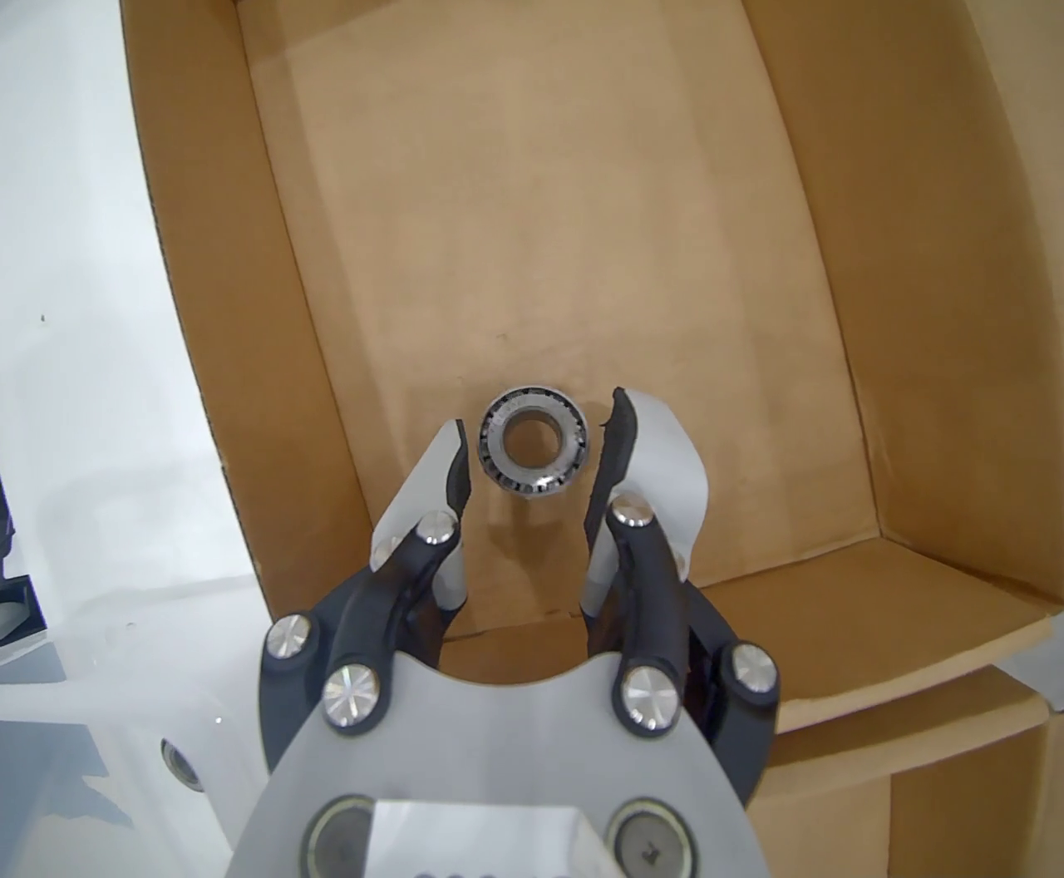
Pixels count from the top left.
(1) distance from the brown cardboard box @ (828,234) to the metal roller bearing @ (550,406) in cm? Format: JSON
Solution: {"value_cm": 11.7}
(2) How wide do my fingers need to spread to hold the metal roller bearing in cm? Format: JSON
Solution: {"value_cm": 3.6}
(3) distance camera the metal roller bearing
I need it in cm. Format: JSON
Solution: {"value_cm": 13.3}
